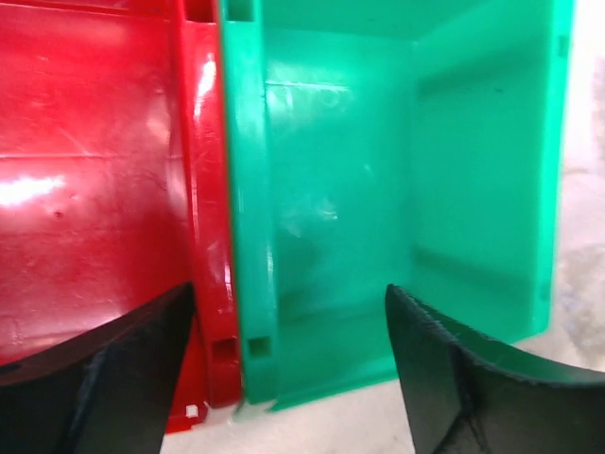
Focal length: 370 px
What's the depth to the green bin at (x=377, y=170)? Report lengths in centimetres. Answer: 19.5 centimetres
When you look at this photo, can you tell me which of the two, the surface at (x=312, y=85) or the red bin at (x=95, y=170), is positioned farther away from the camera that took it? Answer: the surface at (x=312, y=85)
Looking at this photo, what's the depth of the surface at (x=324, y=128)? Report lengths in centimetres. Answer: 18.2 centimetres
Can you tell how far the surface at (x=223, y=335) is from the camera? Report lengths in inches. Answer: 4.3 inches
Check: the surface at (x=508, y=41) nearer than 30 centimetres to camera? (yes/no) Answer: yes
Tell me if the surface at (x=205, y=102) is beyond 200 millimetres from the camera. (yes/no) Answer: no
